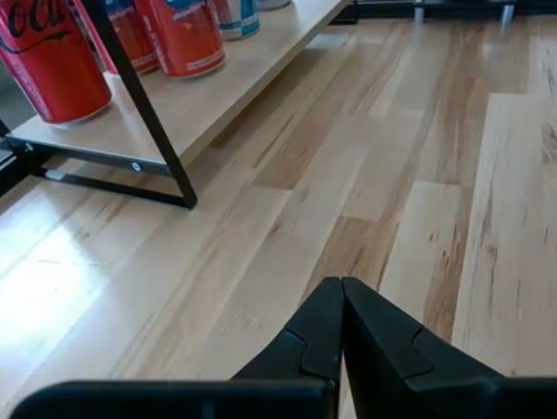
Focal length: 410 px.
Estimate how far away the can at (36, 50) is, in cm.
32.8
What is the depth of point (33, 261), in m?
0.310
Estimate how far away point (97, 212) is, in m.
0.343
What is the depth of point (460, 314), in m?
0.226
